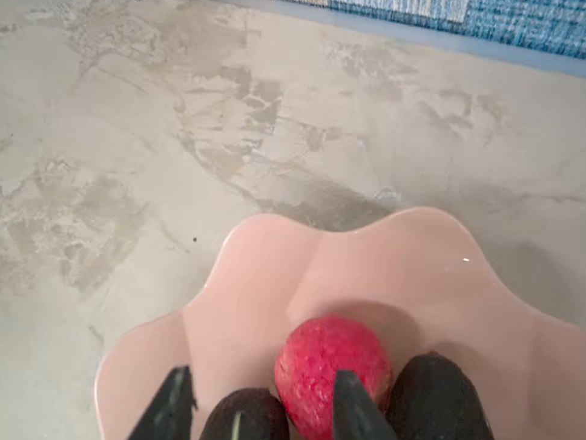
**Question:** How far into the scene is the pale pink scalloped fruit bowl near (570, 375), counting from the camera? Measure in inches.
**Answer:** The pale pink scalloped fruit bowl near (570, 375) sits about 7.5 inches away.

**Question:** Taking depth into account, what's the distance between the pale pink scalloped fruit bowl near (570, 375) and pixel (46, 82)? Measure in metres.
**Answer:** It's about 0.481 metres.

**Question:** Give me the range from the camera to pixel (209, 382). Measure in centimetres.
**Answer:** Looks like 23.3 centimetres.

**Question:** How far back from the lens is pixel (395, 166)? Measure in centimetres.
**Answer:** Somewhere near 30.9 centimetres.

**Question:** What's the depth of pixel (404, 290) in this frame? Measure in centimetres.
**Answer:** Estimated at 22.6 centimetres.

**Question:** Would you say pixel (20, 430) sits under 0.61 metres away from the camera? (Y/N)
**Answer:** Y.

